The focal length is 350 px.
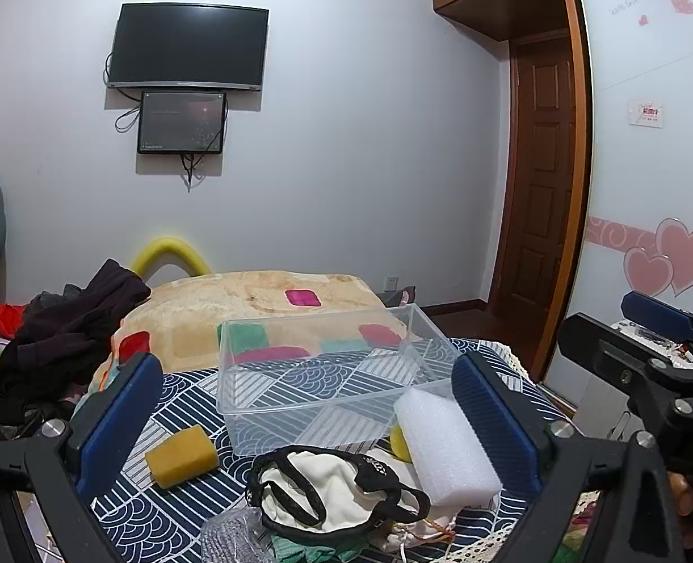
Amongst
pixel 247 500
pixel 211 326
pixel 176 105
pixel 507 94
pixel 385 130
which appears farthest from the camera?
pixel 507 94

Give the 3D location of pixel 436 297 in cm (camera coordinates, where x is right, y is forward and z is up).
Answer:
(61.7, 234.9, -11.1)

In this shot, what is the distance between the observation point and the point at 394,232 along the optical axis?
6.642 feet

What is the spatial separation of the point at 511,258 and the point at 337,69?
5.394ft

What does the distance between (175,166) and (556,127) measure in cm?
218.8

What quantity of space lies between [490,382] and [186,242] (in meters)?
1.660

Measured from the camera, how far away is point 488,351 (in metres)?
0.503

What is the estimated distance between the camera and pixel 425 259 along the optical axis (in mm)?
2197

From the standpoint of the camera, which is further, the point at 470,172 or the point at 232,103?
the point at 470,172

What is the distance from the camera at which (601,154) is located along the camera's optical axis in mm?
1048

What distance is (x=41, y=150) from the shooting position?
1.059 meters

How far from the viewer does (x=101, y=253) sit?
135.6 centimetres

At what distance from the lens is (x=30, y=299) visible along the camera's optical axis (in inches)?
48.25

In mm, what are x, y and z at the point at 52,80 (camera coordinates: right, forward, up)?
(-1339, 969, 916)

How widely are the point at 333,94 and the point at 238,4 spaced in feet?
2.285

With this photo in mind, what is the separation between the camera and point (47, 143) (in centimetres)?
106.8

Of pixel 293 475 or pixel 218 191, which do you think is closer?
pixel 293 475

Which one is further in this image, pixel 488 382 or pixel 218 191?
pixel 218 191

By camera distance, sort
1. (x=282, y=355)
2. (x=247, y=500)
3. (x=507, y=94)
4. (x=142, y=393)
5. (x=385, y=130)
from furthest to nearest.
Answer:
(x=507, y=94), (x=385, y=130), (x=282, y=355), (x=247, y=500), (x=142, y=393)

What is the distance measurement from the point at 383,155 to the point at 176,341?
155.5 centimetres

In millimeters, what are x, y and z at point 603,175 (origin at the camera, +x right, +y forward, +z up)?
(1034, 1058, 384)

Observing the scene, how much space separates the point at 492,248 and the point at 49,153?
2.777 meters

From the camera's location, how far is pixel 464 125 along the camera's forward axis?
2.023 meters
